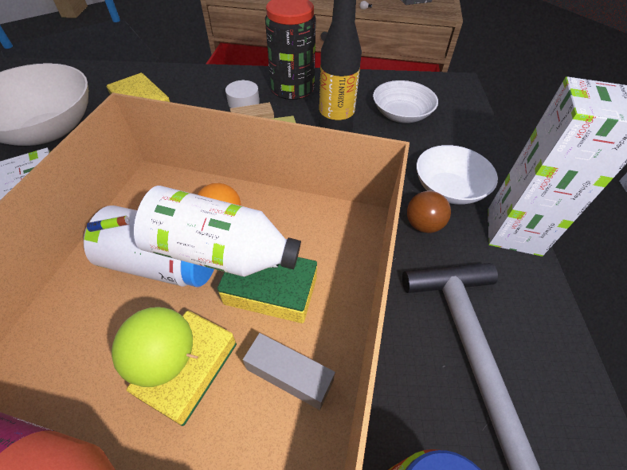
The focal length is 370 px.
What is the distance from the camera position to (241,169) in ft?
1.81

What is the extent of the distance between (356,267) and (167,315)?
23.6 centimetres

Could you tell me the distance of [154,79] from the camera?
74.2 cm

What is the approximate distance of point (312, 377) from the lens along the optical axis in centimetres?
35.9

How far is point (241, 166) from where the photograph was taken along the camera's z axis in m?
0.55

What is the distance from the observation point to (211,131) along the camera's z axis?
0.51m

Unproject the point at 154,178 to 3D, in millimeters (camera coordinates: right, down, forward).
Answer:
(-243, -86, 567)

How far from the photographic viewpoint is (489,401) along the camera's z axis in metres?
0.36

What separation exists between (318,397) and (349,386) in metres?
0.05

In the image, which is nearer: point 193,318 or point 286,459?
point 286,459

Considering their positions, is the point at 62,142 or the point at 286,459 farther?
the point at 62,142

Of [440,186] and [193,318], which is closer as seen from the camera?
[193,318]

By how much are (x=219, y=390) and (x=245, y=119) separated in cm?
32.3

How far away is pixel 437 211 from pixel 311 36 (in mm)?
379

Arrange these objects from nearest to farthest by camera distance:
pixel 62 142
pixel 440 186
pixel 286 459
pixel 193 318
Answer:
pixel 286 459 < pixel 193 318 < pixel 62 142 < pixel 440 186

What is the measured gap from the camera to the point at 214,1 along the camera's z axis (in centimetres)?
122.1

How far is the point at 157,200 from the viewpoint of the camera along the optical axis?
0.35 meters

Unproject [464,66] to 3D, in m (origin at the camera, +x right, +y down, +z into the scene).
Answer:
(0.889, -0.989, 2.170)

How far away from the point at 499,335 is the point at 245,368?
0.29 metres

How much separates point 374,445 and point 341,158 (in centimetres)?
33.1

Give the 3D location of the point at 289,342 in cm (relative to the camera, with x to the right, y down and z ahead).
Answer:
(-2.7, 12.1, 41.4)

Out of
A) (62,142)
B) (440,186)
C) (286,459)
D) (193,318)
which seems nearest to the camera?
(286,459)

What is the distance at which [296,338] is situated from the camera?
0.42m
